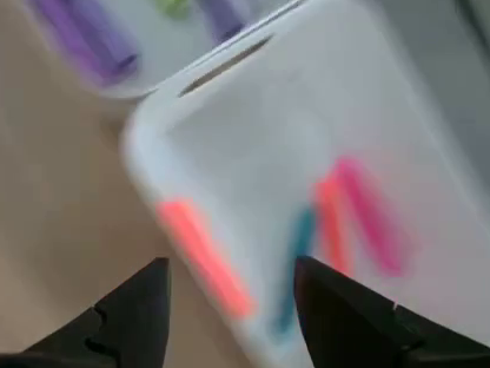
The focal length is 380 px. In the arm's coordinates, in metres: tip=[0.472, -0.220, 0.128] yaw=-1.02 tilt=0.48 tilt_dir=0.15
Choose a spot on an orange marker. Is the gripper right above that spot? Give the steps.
Orange marker: pixel (178, 214)
Spot straight below the gripper: (174, 254)
Offset right in the image: about 0.001 m
Offset up in the image: about 0.024 m
Image right, in the arm's axes = (cos(yaw), sin(yaw)) = (cos(-1.02), sin(-1.02)) = (0.523, -0.852)
Image up, in the arm's axes = (-sin(yaw), cos(yaw)) = (0.852, 0.523)
Move = offset right * image right + offset up * image up = 0.001 * (0.523, -0.852) + 0.024 * (0.852, 0.523) = (0.021, 0.012) m
Target = tip + move = (0.472, -0.220) + (0.021, 0.012) = (0.493, -0.208) m
Distance to move = sqrt(0.021^2 + 0.012^2) = 0.024 m
Lined up (within 0.02 m)? 0.024 >= 0.02, so no
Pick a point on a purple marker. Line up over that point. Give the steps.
Purple marker: pixel (94, 41)
Spot straight below the gripper: (174, 254)
Offset right in the image: about -0.049 m
Offset up in the image: about 0.117 m
Image right, in the arm's axes = (cos(yaw), sin(yaw)) = (cos(-1.02), sin(-1.02)) = (0.523, -0.852)
Image up, in the arm's axes = (-sin(yaw), cos(yaw)) = (0.852, 0.523)
Move = offset right * image right + offset up * image up = -0.049 * (0.523, -0.852) + 0.117 * (0.852, 0.523) = (0.074, 0.103) m
Target = tip + move = (0.472, -0.220) + (0.074, 0.103) = (0.546, -0.117) m
Distance to move = sqrt(0.074^2 + 0.103^2) = 0.127 m
Lined up before moving (within 0.02 m)? 0.127 >= 0.02, so no
